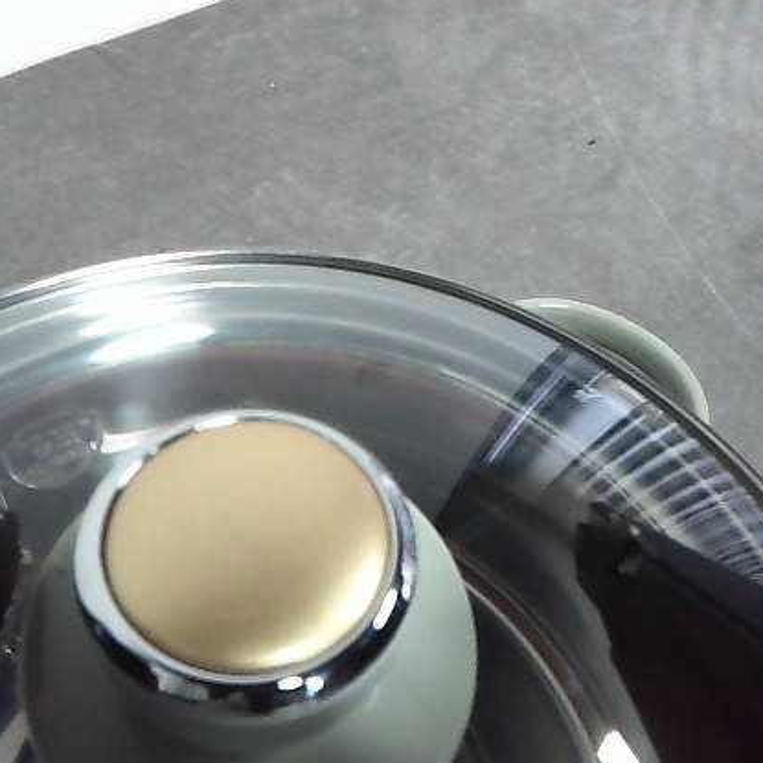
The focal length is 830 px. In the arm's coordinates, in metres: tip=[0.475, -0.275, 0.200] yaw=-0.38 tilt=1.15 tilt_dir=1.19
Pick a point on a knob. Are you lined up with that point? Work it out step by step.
Knob: at (254, 558)
Spot straight below the gripper: (302, 533)
Error right in the picture ≈ -0.007 m
Error up in the picture ≈ -0.016 m
Picture right, in the arm's axes = (cos(yaw), sin(yaw)) = (cos(-0.38), sin(-0.38)) = (0.929, -0.371)
Picture up, in the arm's axes = (-sin(yaw), cos(yaw)) = (0.371, 0.929)
Move = error right × picture right + error up × picture up = -0.007 × (0.929, -0.371) + (-0.016) × (0.371, 0.929) = (-0.012, -0.012) m
Target = tip + move = (0.475, -0.275) + (-0.012, -0.012) = (0.463, -0.287) m
Distance to move = √((-0.012)² + (-0.012)²) = 0.017 m
Lined up (within 0.02 m)? 0.017 < 0.02, so yes
